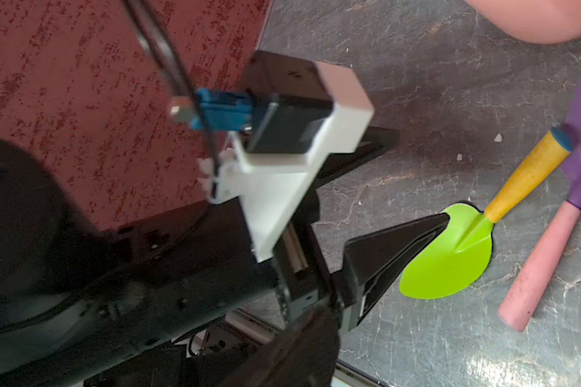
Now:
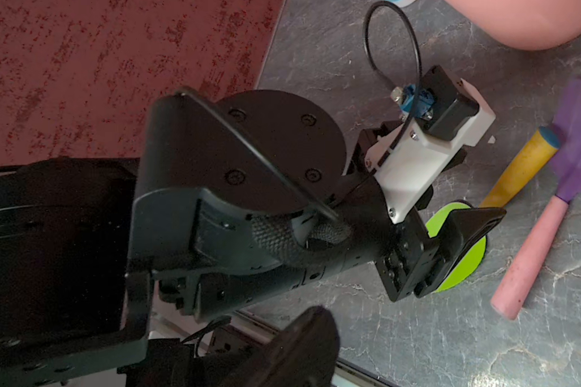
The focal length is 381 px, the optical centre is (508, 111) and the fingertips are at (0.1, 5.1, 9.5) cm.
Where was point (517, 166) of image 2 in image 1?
[526, 168]
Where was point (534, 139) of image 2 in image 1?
[545, 140]
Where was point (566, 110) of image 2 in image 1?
[580, 109]
